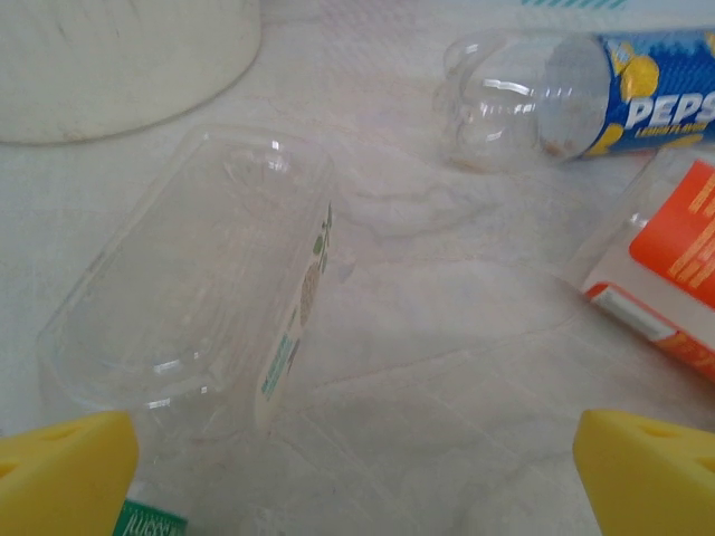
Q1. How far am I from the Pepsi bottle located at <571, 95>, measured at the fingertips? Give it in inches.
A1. 7.1in.

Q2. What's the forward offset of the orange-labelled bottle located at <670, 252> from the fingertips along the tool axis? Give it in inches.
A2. 2.0in.

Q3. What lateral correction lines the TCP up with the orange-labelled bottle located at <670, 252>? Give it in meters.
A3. Right: 0.095m.

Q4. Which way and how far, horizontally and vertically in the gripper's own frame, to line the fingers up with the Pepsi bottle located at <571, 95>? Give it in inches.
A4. Right: 3.8in / up: 2.2in.

